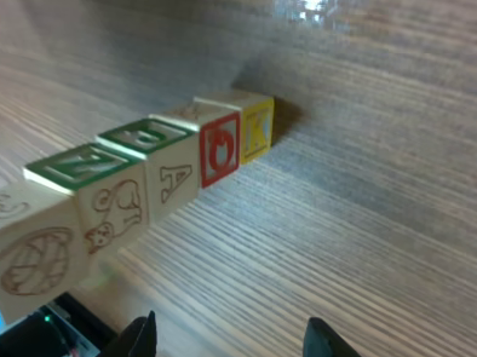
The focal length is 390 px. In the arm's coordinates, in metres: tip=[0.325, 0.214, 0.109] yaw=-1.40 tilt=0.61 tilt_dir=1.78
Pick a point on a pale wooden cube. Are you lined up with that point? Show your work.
Pale wooden cube: at (11, 236)
Where the gripper would land if it went straight down: (378, 174)
Error right in the picture ≈ -0.060 m
Error up in the picture ≈ 0.016 m (measured parallel to the ground, though from here the point appears below the landing spot)
Picture right, in the arm's axes = (cos(yaw), sin(yaw)) = (cos(-1.40), sin(-1.40)) = (0.170, -0.985)
Picture up, in the arm's axes = (-sin(yaw), cos(yaw)) = (0.985, 0.170)
Move = error right × picture right + error up × picture up = -0.060 × (0.170, -0.985) + 0.016 × (0.985, 0.170) = (0.006, 0.062) m
Target = tip + move = (0.325, 0.214) + (0.006, 0.062) = (0.331, 0.276) m
Length of the move = √(0.006² + 0.062²) = 0.062 m
Lined up (within 0.02 m)? 0.062 ≥ 0.02, so no
